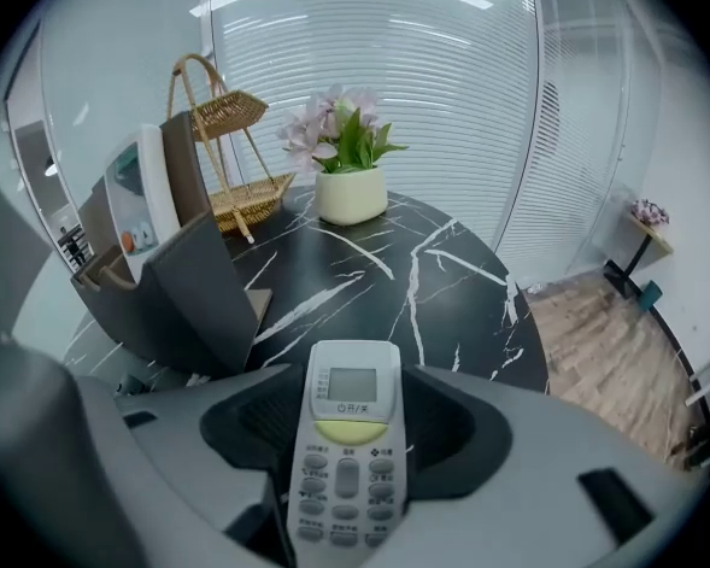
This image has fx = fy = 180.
Of the two, the spot at pixel (512, 233) and the spot at pixel (392, 444), the farther is the spot at pixel (512, 233).
As far as I can tell, the spot at pixel (238, 126) is 0.230 m from the camera.
In this photo, of the spot at pixel (426, 247) and the spot at pixel (187, 285), the more distant one is the spot at pixel (426, 247).
The offset in depth of the spot at pixel (455, 191) relative to the container at (189, 286) is 0.500 m.
The distance between the lens and the spot at pixel (351, 420) is 0.077 m.
The distance separating the spot at pixel (512, 233) and the container at (189, 286) is roughly 1.139 m.
